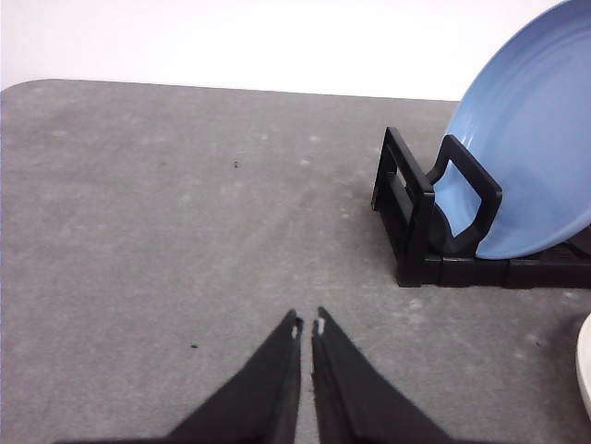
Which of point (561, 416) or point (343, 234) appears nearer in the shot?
point (561, 416)

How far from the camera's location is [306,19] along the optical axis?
64.2 centimetres

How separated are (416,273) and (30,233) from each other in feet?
0.99

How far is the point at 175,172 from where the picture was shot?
436mm

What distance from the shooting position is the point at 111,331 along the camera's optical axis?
0.843 ft

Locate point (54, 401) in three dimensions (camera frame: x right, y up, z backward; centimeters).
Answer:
(-13.0, -9.3, -21.6)

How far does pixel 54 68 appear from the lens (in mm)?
666

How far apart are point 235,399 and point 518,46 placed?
1.244 feet

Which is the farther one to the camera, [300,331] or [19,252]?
[19,252]

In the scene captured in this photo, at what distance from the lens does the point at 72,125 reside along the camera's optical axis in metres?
0.52

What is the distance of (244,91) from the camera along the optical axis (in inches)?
27.03

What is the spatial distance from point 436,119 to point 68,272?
0.53 m

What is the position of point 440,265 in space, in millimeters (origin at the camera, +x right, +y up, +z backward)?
(98, -33, -310)

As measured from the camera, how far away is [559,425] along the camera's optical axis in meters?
0.23

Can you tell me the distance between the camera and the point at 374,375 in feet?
0.28

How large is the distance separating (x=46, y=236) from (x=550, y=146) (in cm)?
39.1

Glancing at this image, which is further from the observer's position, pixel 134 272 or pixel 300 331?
pixel 134 272
